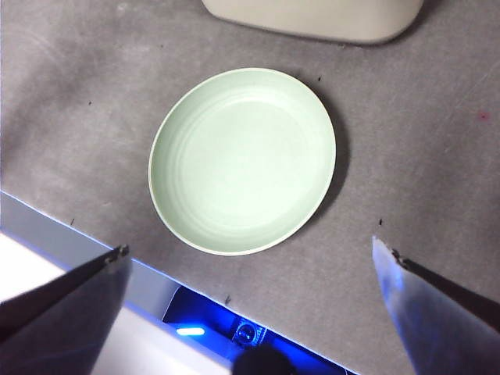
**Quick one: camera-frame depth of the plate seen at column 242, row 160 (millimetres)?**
around 373 millimetres

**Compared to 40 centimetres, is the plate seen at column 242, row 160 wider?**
no

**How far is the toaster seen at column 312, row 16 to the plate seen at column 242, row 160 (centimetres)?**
around 15.7 centimetres

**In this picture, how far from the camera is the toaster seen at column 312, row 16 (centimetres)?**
around 34.5 centimetres

